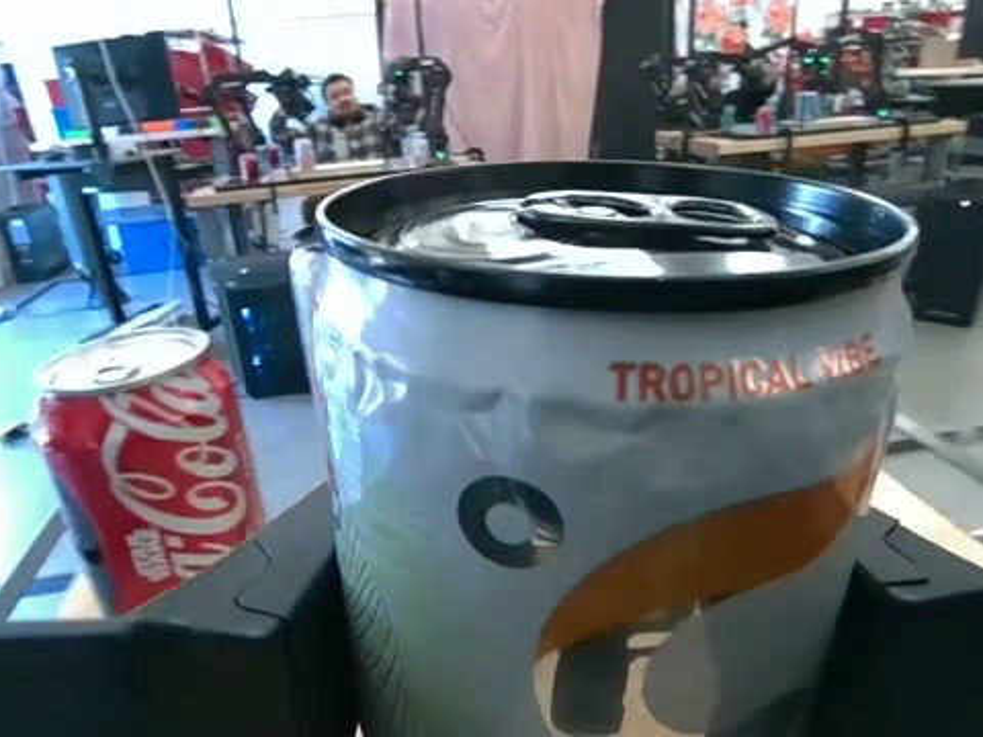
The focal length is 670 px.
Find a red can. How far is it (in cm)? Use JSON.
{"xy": [158, 471], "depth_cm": 21.2}
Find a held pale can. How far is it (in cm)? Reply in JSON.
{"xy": [609, 471], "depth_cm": 5.4}
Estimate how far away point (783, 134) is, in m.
3.306
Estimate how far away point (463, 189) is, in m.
0.091
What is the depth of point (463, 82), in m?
3.984
